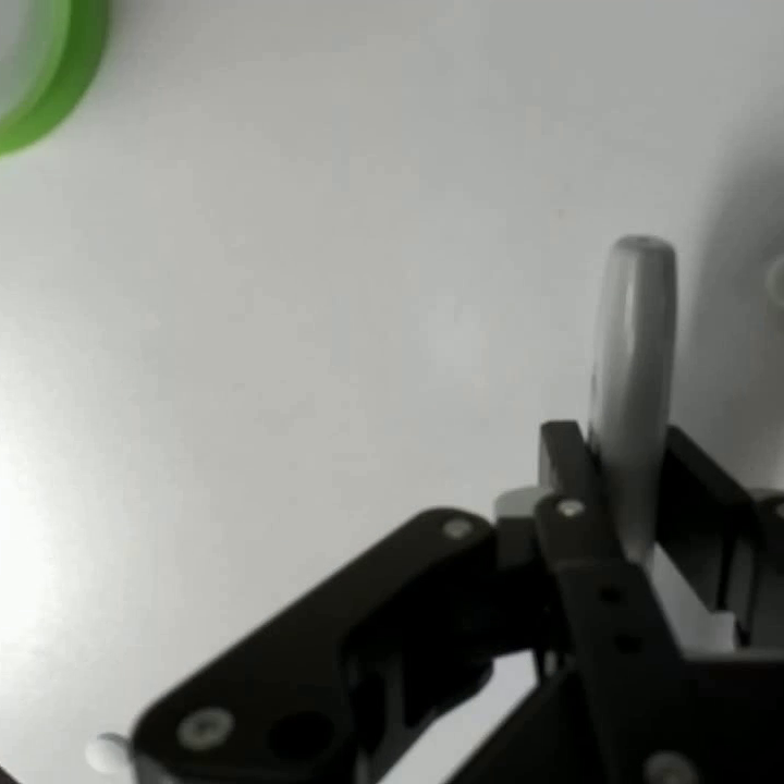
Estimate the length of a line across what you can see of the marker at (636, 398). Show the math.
Physical span ≈ 1.4 cm
Edge pixels: (591, 394), (669, 402)
Span in the image = √((669 − 591)² + (402 − 394)²) = 78 px
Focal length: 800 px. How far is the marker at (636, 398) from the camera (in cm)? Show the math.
Depth = focal length × physical span / span in the image = 800 × 1.4 / 78 = 14.4 cm
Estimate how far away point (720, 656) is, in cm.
9.8
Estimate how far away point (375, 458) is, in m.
0.19
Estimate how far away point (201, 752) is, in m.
0.08
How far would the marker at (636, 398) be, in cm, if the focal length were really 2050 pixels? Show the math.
Depth = focal length × physical span / span in the image = 2050 × 1.4 / 78 = 36.8 cm
